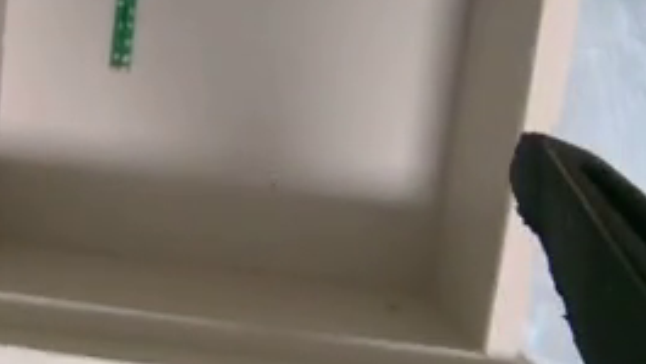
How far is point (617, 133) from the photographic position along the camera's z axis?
0.909 metres

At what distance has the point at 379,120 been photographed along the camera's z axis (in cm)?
53.4

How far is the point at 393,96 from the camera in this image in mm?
528

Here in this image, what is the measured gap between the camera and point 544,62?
0.404 meters

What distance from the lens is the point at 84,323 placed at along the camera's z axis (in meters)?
0.415

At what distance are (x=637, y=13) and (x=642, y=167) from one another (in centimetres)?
16.3

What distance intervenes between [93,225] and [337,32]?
210 millimetres

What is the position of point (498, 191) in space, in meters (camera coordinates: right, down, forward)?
(0.085, 0.005, 0.430)

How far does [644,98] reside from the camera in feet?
2.956

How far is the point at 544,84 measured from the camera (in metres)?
0.405

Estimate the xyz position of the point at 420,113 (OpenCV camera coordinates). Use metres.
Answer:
(0.058, -0.044, 0.531)

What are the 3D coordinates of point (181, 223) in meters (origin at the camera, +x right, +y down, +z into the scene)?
(-0.099, 0.029, 0.546)

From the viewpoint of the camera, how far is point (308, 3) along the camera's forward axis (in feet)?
1.672

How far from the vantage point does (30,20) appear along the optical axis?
49.9 centimetres
